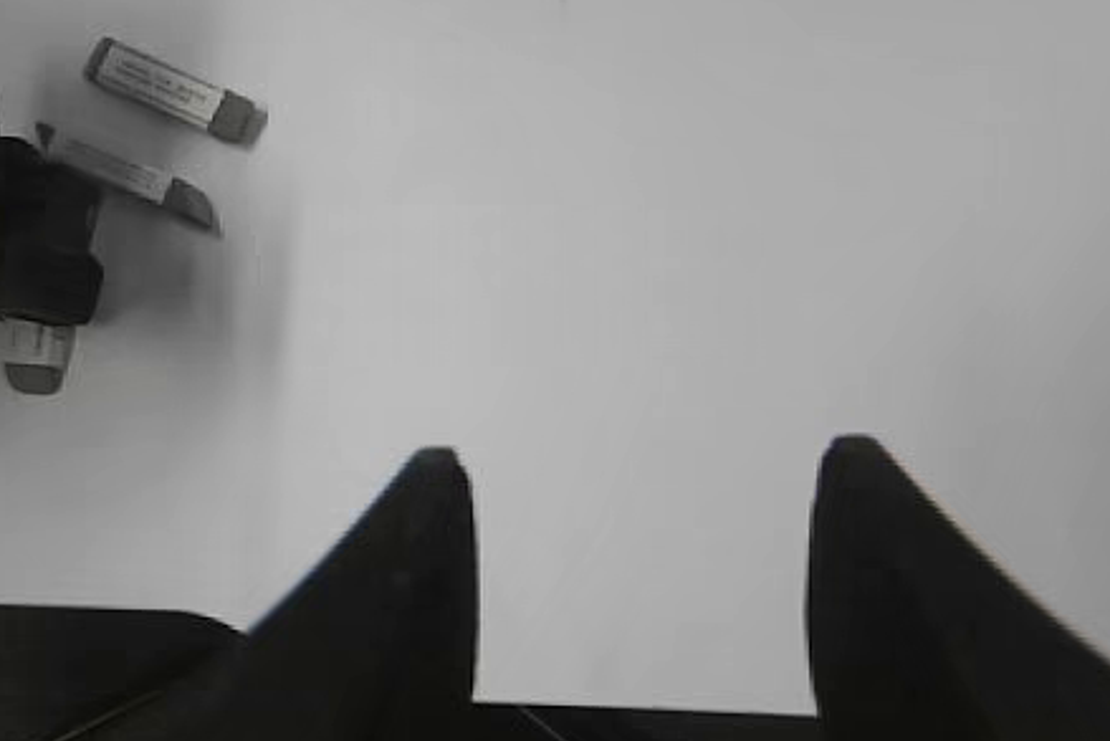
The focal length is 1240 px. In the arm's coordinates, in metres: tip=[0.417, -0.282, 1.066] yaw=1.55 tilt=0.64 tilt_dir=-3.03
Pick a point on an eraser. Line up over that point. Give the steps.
Eraser: pixel (115, 67)
Spot straight below the gripper: (719, 539)
Error right in the picture ≈ -0.201 m
Error up in the picture ≈ 0.161 m
Picture right, in the arm's axes = (cos(yaw), sin(yaw)) = (cos(1.55), sin(1.55)) = (0.021, 1.000)
Picture up, in the arm's axes = (-sin(yaw), cos(yaw)) = (-1.000, 0.021)
Move = error right * picture right + error up * picture up = -0.201 * (0.021, 1.000) + 0.161 * (-1.000, 0.021) = (-0.165, -0.198) m
Target = tip + move = (0.417, -0.282) + (-0.165, -0.198) = (0.252, -0.480) m
Length of the move = sqrt((-0.165)^2 + (-0.198)^2) = 0.258 m
Already lined up (within 0.02 m)? 0.258 >= 0.02, so no
